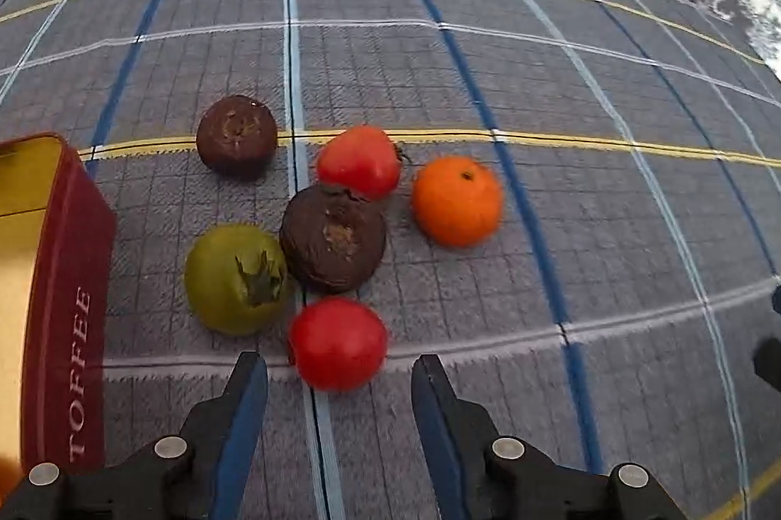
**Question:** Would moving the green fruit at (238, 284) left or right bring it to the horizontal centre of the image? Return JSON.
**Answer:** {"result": "right"}

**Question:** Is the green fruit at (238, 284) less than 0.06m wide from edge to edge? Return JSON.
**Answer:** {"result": true}

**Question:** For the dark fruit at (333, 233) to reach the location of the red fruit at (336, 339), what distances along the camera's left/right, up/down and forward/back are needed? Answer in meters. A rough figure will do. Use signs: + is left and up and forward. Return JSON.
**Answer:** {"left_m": 0.00, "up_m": -0.03, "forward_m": -0.02}

